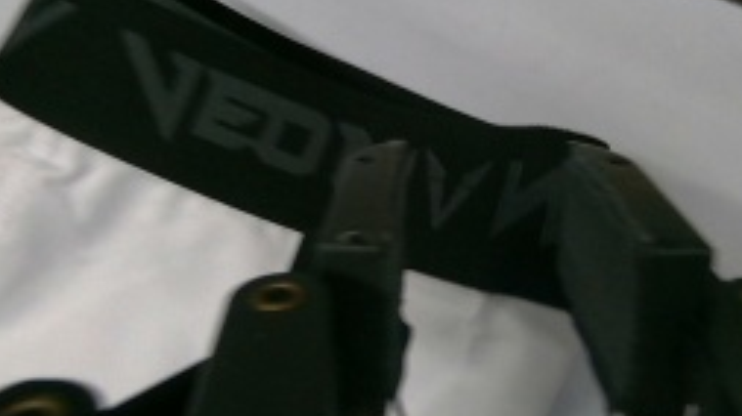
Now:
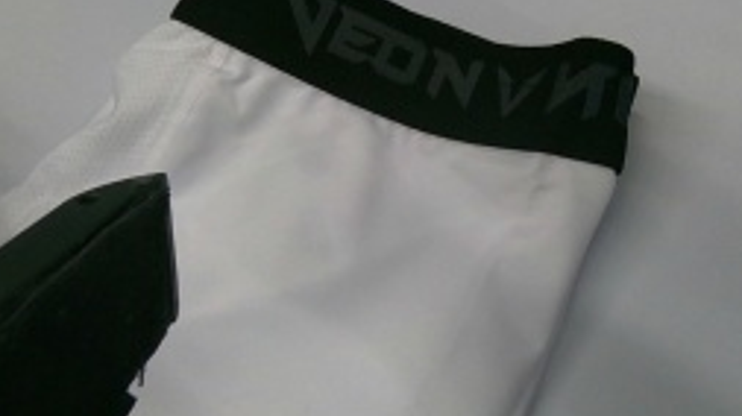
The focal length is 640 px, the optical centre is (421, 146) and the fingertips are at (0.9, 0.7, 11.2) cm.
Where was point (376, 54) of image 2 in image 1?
[261, 135]
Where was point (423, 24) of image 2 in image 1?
[325, 88]
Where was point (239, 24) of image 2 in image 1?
[67, 100]
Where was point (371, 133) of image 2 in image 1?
[258, 245]
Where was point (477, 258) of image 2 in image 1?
out of view
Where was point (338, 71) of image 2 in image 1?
[209, 162]
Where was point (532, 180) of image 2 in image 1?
[473, 325]
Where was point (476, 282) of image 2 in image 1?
out of view
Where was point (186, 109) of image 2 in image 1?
[1, 220]
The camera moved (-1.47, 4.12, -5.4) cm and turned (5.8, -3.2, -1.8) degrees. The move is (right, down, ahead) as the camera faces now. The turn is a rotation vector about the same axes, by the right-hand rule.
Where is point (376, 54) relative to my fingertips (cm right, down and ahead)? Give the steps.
In image 1: (261, 135)
Lens distortion: small
Without the rotation = (261, 135) rotated by (-5.8, 3.2, 1.8) degrees = (298, 195)
Disparity in y = 195 - 54 = 141 px
Pixels from centre = 195 - 146 = 49 px
Depth = (focal length * move down - pixels from centre * move ahead) / disparity = (640 * 4.12 - 49 * (-5.4)) / 141 = (2636.8 - (-264.6)) / 141 = 2901.4 / 141 = 20.6 cm
Right of the camera = (x - centre x) * depth / focal length = (376 - 421) * 20.6 / 640 = -1.4 cm
Down from the camera = (y - centre y) * depth / focal length = (54 - 146) * 20.6 / 640 = -3.0 cm
Offset = (right, down, depth) - fingertips = (-1.4, -3.0, 20.6) - (0.9, 0.7, 11.2) = (-2.3, -3.7, 9.4) cm
Between the fingers? no
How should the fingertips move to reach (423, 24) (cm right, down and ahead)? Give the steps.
In image 1: (325, 88)
Lens distortion: small
Without the rotation = (325, 88) rotated by (-5.8, 3.2, 1.8) degrees = (362, 151)
Disparity in y = 151 - 24 = 127 px
Pixels from centre = 151 - 146 = 5 px
Depth = (focal length * move down - pixels from centre * move ahead) / disparity = (640 * 4.12 - 5 * (-5.4)) / 127 = (2636.8 - (-27)) / 127 = 2663.8 / 127 = 21.0 cm
Right of the camera = (x - centre x) * depth / focal length = (423 - 421) * 21.0 / 640 = 0.1 cm
Down from the camera = (y - centre y) * depth / focal length = (24 - 146) * 21.0 / 640 = -4.0 cm
Offset = (right, down, depth) - fingertips = (0.1, -4.0, 21.0) - (0.9, 0.7, 11.2) = (-0.8, -4.7, 9.8) cm
Between the fingers? no
